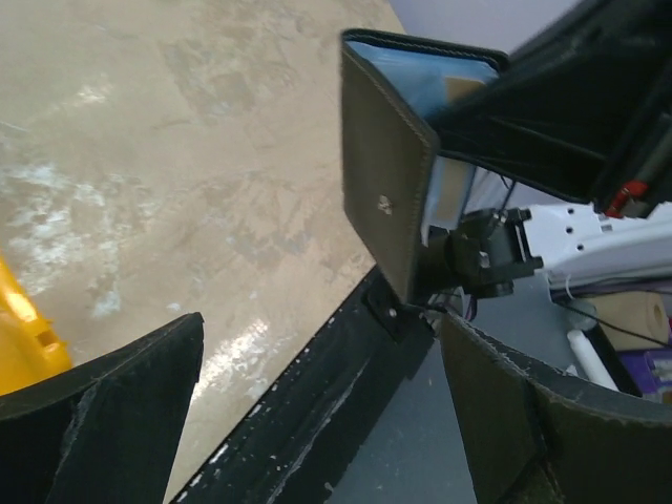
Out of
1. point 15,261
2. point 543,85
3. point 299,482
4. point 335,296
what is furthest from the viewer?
point 335,296

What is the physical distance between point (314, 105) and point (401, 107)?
0.356 m

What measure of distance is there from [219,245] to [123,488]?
0.919 feet

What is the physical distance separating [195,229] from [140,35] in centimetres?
17.7

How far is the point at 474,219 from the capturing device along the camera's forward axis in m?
0.408

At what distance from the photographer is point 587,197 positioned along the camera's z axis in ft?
0.563

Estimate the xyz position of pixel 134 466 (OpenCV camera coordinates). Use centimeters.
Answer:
(-5.0, 5.1, 9.8)

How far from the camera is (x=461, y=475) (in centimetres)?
48.3

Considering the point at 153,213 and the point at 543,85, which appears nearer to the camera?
the point at 543,85

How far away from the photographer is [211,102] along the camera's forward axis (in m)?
0.383

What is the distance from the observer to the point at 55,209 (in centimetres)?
28.6

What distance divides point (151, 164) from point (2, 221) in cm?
10.9

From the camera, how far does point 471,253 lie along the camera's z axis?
0.405m

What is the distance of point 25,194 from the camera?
277mm

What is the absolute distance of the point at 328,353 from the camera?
0.406 m

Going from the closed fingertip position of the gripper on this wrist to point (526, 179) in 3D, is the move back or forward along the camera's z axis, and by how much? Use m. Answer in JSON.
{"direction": "forward", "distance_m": 0.034}

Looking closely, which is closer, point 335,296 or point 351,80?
point 351,80

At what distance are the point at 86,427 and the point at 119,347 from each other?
0.804ft

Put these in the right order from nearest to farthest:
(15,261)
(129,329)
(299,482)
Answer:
(15,261)
(129,329)
(299,482)

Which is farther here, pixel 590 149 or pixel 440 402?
pixel 440 402

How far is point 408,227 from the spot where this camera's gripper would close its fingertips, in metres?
0.048

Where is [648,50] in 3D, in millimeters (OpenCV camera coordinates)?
(97, -65, 129)

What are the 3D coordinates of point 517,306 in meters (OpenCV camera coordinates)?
(0.274, 0.080, 0.640)

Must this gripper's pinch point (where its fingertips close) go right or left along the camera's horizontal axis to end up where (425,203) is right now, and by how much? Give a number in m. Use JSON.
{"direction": "right", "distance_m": 0.036}

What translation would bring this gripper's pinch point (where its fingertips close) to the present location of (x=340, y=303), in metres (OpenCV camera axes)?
(0.006, 0.027, 0.286)

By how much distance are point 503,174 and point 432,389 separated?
1.168ft

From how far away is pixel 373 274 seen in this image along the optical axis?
18.43 inches
